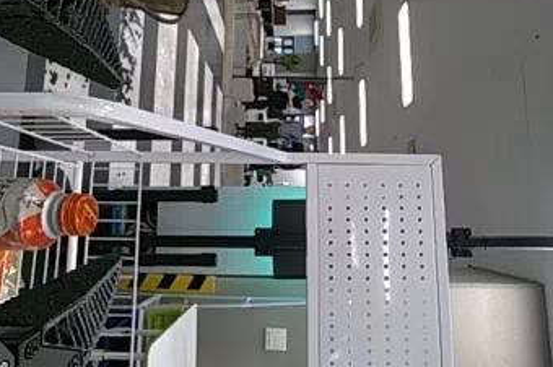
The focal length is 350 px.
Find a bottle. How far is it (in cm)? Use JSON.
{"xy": [21, 211], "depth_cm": 28.5}
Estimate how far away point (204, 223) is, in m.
2.256
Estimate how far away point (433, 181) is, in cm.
49.3
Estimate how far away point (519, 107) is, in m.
2.282
